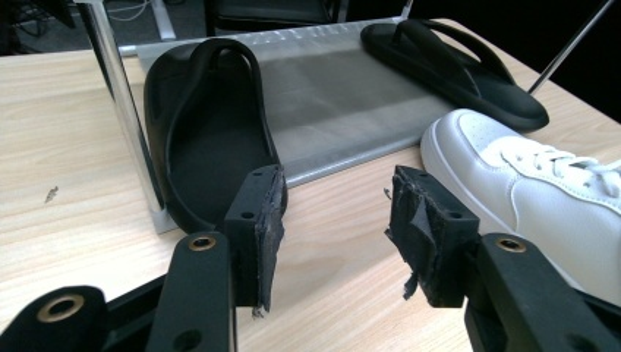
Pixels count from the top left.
From the camera's point of view, is the white sneaker seen at (539,192) or the black slipper seen at (475,82) farther away? The black slipper
Could you tell me how long the black slipper seen at (475,82) is in the real world? (Unit: cm) No need to be exact. Say it as you would aloud. Twenty-eight centimetres
